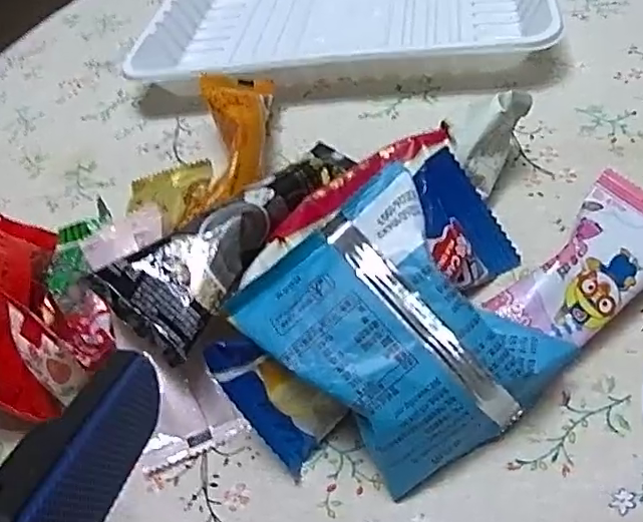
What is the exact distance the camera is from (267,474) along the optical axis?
217 mm

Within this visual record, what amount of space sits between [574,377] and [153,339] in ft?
0.508

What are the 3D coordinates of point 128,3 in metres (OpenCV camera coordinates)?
(-0.180, -0.224, 0.500)

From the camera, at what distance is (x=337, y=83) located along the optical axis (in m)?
0.343

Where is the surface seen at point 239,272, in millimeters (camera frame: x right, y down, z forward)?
(-32, 5, 237)

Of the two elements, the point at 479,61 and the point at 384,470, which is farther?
the point at 479,61

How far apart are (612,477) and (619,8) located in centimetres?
30.6

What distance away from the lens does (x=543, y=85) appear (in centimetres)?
31.2

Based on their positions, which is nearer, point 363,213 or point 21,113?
point 363,213

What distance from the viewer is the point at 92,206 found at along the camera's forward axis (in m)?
0.333

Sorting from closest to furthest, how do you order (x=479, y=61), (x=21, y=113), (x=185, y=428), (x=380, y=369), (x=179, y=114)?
(x=380, y=369), (x=185, y=428), (x=479, y=61), (x=179, y=114), (x=21, y=113)

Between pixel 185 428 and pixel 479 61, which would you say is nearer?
pixel 185 428

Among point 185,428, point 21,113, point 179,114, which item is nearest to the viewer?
point 185,428

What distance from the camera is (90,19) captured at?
1.638 ft

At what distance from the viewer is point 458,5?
382 mm

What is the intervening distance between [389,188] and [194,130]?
189 millimetres

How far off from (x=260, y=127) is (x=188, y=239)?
0.327ft

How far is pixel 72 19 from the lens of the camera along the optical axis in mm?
507

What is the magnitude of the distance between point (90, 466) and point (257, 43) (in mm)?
365

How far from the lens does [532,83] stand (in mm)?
316

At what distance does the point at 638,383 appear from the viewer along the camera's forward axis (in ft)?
0.661

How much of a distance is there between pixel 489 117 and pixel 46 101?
334mm

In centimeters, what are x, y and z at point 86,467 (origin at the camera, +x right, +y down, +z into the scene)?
(-3.6, 3.2, 8.5)
